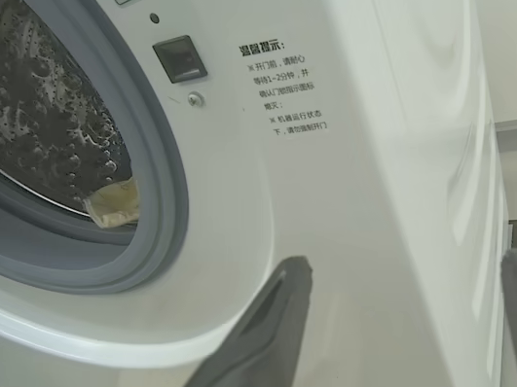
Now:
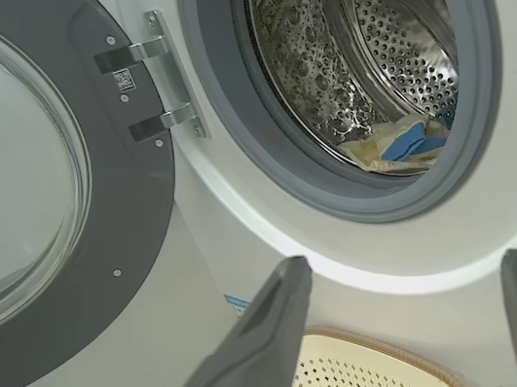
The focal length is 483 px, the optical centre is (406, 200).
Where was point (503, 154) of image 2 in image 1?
[207, 192]
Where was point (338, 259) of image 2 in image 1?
[109, 338]
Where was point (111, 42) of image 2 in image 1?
out of view
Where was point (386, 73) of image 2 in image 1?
hidden
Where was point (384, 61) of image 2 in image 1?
hidden
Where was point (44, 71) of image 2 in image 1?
out of view
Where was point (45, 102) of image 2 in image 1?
out of view
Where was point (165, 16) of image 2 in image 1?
out of view
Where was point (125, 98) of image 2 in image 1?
out of view
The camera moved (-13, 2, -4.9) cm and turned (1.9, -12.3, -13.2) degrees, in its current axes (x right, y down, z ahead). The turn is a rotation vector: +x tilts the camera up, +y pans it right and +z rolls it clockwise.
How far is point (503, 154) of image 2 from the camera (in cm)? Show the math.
Match in image 1: (207, 192)
Lens distortion: small
Without the rotation = (207, 192) rotated by (-1.9, 12.3, 13.2) degrees = (324, 177)
Disparity in x = 324 - 503 = -179 px
Pixels from centre = 324 - 406 = -82 px
Depth = (focal length * move right - pixels from centre * move ahead) / disparity = (483 * (-13) - (-82) * (-4.9)) / (-179) = (-6279 - 401.8) / (-179) = -6680.8 / (-179) = 37.3 cm
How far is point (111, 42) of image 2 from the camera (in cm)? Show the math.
Match in image 1: out of view, so can't triangulate
Depth by eye ≈ 45.4 cm
